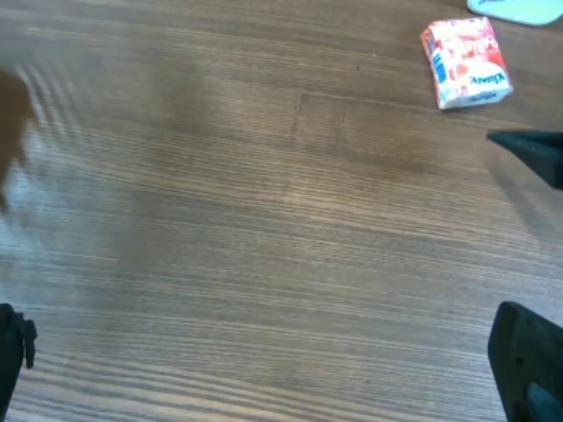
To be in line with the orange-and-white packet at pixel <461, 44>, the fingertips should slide 16.6 cm to the right.
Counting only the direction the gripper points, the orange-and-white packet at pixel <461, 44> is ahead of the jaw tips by 31.4 cm.
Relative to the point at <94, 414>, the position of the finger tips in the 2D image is higher.
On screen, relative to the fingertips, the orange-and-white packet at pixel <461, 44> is higher.
